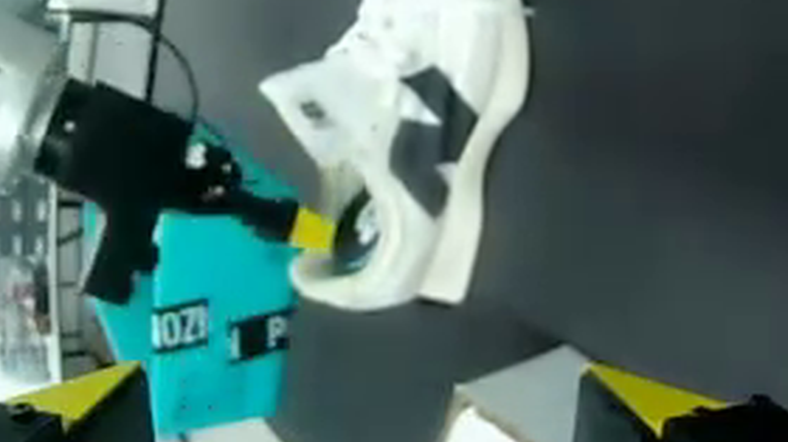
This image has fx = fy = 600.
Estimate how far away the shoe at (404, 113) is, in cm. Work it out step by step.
Actual span ≈ 15.4 cm
Edges: (295, 132), (525, 94)
Span in pixels = √((525 − 295)² + (132 − 94)²) = 233 px
Distance = focal length × actual span / span in pixels = 600 × 15.4 / 233 = 39.7 cm
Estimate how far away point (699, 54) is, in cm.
29.1
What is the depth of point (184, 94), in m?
0.916
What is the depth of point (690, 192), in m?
0.295
